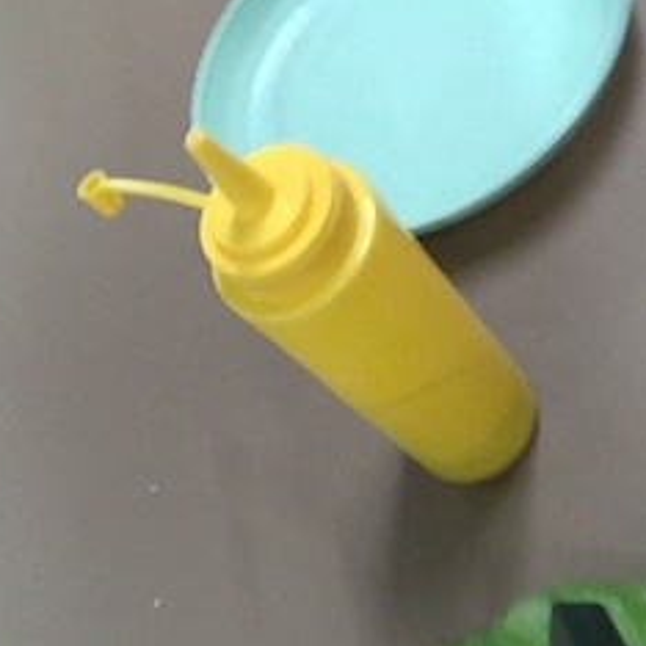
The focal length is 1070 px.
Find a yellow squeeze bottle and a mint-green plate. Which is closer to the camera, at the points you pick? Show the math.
Yellow squeeze bottle: at (318, 266), depth: about 25.4 cm
Mint-green plate: at (429, 37), depth: about 46.9 cm
Depths: 25.4 < 46.9
Closer: yellow squeeze bottle
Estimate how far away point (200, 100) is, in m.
0.490
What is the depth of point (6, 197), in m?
0.565
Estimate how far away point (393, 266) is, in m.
0.271
